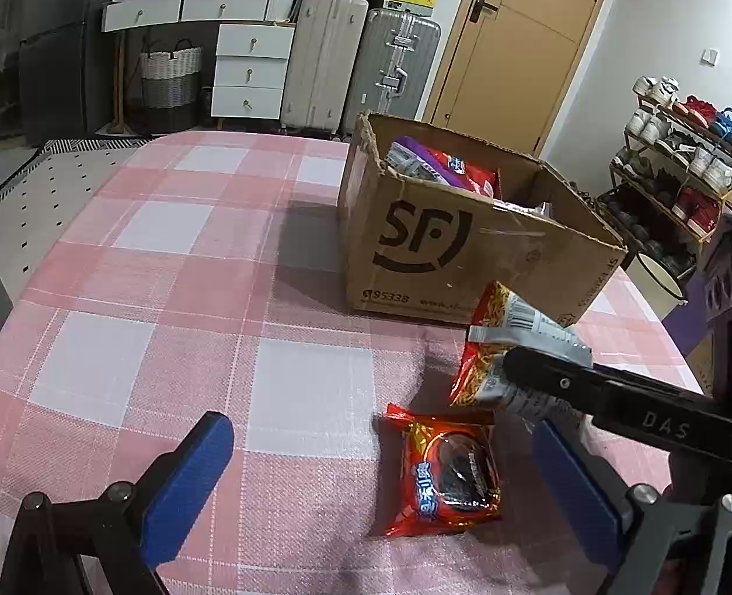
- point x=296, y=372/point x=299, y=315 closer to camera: point x=296, y=372
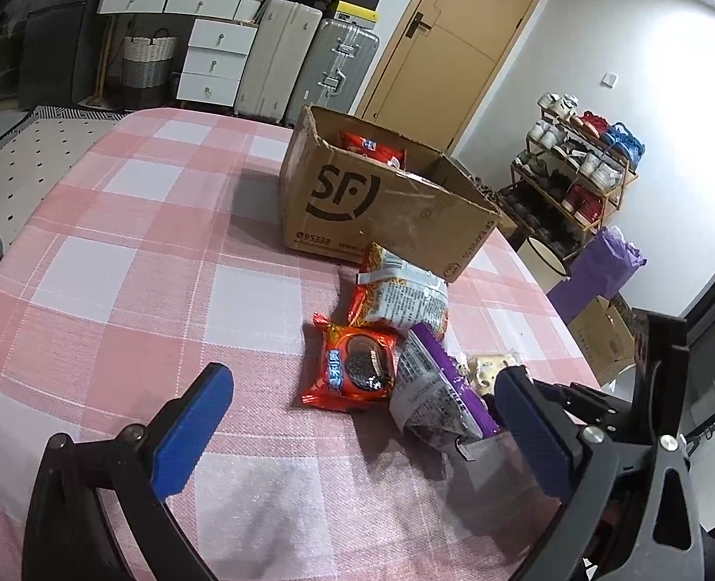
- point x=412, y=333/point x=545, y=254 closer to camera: point x=412, y=333
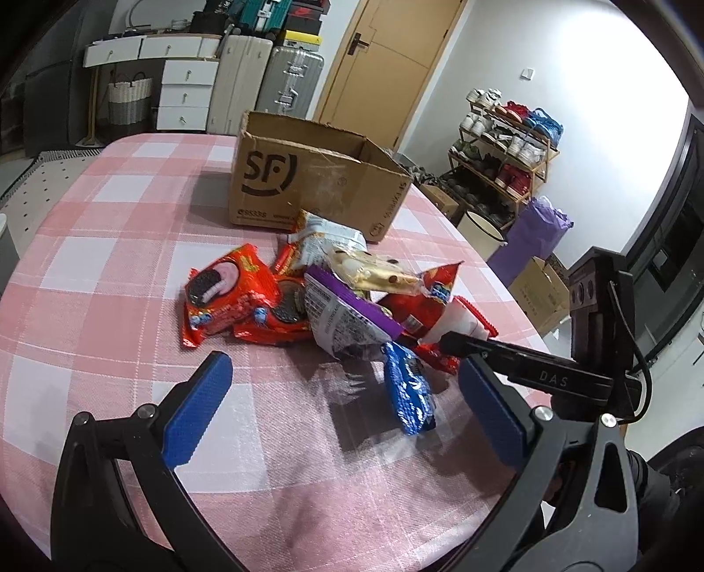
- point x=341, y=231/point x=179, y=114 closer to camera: point x=341, y=231
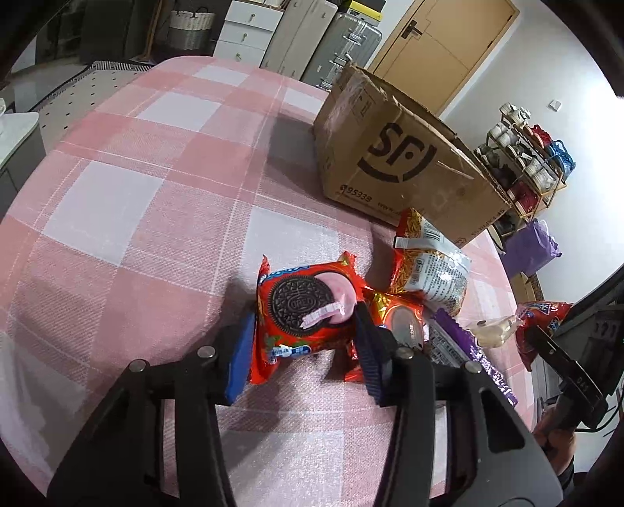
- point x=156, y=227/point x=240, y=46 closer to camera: point x=156, y=227
